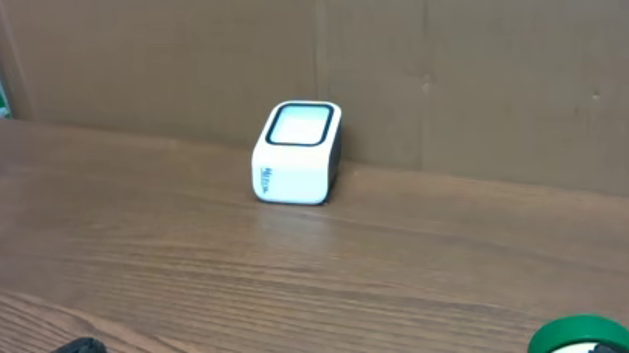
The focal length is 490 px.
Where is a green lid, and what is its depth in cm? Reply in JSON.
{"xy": [575, 329], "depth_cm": 27.9}
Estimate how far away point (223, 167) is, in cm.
67.5
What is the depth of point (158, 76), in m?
0.77
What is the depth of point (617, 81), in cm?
52.1
